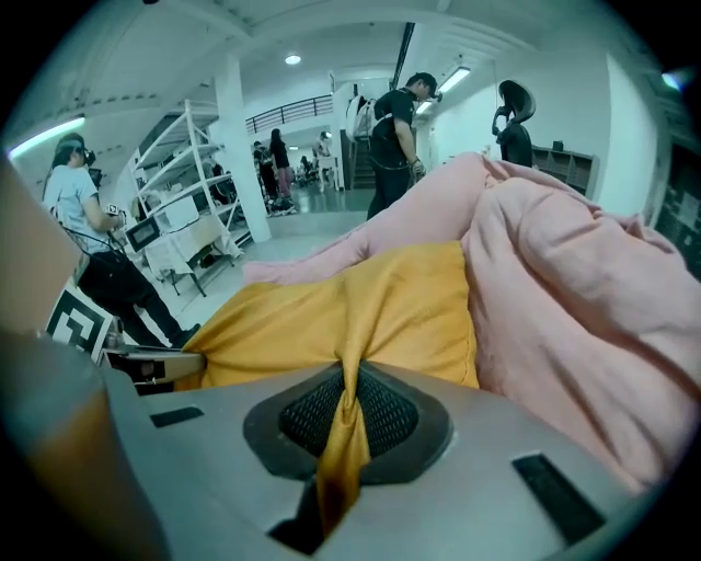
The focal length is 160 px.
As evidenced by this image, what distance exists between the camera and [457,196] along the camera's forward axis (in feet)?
0.741

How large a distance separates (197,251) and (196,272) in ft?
2.758

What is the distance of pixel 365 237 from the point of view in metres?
0.349

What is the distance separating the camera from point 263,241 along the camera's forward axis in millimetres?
2187

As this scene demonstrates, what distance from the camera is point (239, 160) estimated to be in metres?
1.549

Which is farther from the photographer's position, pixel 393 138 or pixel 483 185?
pixel 393 138

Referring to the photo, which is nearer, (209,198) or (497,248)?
(497,248)

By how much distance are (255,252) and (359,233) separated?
2038 mm

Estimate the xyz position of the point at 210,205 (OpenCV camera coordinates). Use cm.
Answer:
(-157.1, -84.4, 142.6)

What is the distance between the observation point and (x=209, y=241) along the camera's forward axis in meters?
1.306

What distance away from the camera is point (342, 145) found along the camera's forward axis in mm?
2789

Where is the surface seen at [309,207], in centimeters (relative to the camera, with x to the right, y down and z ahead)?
(-62.7, -108.6, 229.7)

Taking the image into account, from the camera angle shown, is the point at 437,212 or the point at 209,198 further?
the point at 209,198

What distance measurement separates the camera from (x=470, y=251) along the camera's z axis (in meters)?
0.192

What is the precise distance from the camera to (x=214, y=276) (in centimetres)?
158.9

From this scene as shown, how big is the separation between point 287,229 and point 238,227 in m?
0.928

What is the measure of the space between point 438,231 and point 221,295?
1.765m
